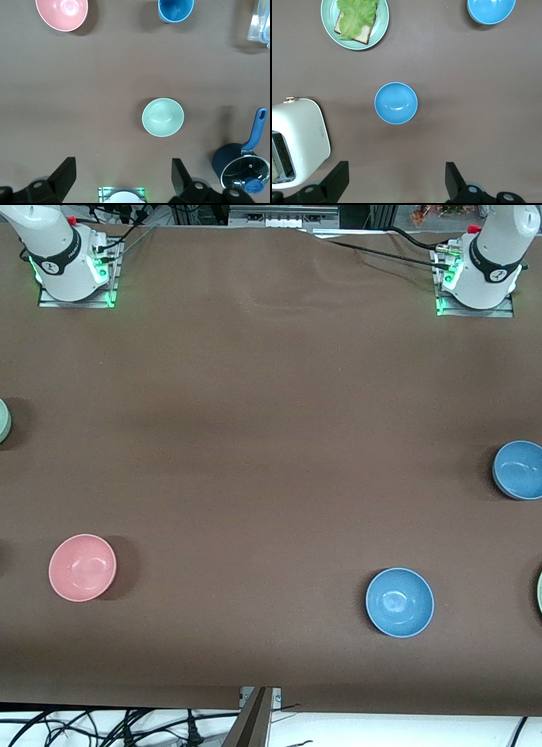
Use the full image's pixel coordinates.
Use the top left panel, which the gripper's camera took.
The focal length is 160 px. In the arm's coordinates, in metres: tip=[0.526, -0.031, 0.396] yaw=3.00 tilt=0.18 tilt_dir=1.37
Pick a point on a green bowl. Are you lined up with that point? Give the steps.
Green bowl: at (163, 117)
Spot straight below the gripper: (132, 85)
Offset right in the picture ≈ 0.105 m
Offset up in the picture ≈ -0.111 m
Picture right, in the arm's axes = (cos(yaw), sin(yaw)) = (cos(3.00), sin(3.00)) = (-0.990, 0.141)
Picture up, in the arm's axes = (-sin(yaw), cos(yaw)) = (-0.141, -0.990)
Move = offset right * picture right + offset up * picture up = 0.105 * (-0.990, 0.141) + (-0.111) * (-0.141, -0.990) = (-0.088, 0.125) m
New position = tip + move = (0.526, -0.031) + (-0.088, 0.125) = (0.438, 0.094) m
Distance to move = sqrt((-0.088)^2 + 0.125^2) = 0.153 m
Lined up (within 0.02 m)? 0.153 >= 0.02, so no
